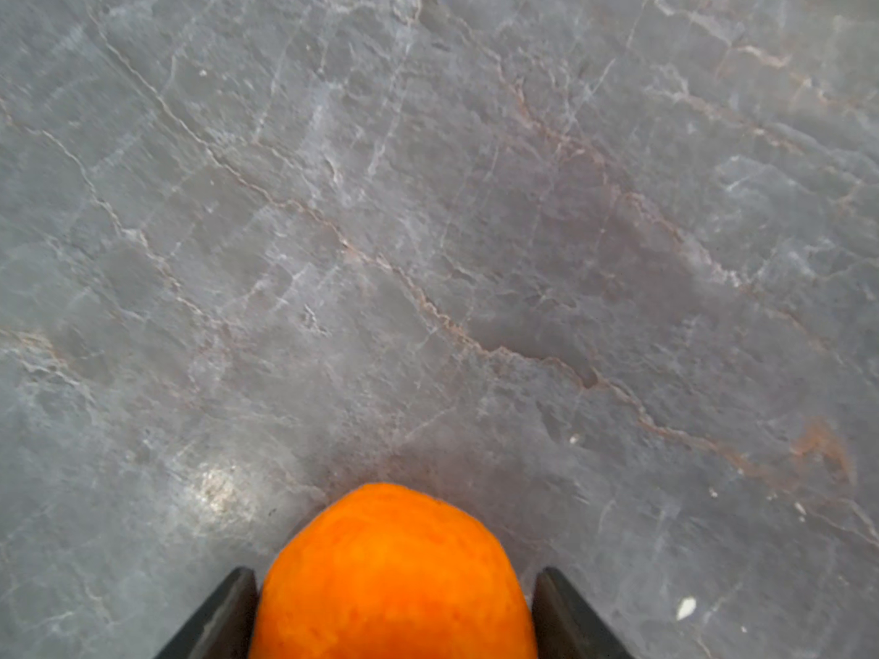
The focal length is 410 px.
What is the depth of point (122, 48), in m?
0.12
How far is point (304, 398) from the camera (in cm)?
11.8
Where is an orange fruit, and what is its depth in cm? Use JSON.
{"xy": [392, 643], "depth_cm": 7.1}
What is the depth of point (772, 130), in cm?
12.5
